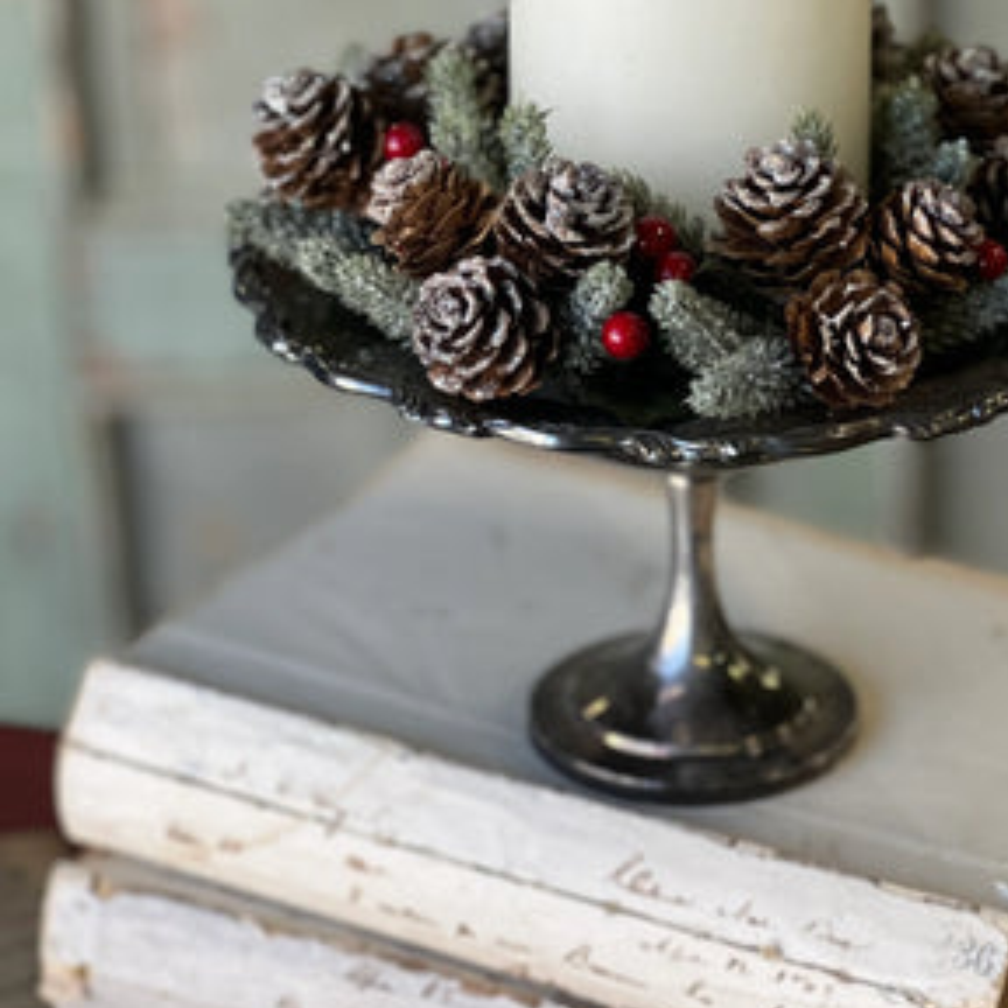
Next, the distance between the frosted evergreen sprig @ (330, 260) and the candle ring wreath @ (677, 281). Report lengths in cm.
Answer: 7.8
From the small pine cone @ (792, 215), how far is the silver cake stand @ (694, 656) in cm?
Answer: 14.8
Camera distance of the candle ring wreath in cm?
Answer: 73.3
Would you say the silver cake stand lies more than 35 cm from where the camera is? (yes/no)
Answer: yes
